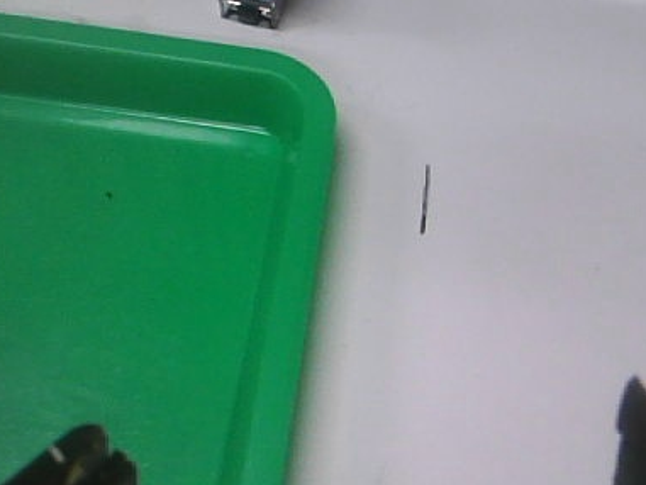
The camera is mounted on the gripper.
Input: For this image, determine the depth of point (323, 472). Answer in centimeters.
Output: approx. 31.1 cm
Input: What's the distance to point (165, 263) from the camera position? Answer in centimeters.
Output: approx. 35.3 cm
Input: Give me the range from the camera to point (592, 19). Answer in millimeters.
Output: approx. 446 mm
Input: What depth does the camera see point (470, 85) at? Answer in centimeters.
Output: approx. 41.7 cm
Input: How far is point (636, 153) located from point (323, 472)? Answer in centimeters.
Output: approx. 21.8 cm
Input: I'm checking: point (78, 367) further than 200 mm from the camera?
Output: yes
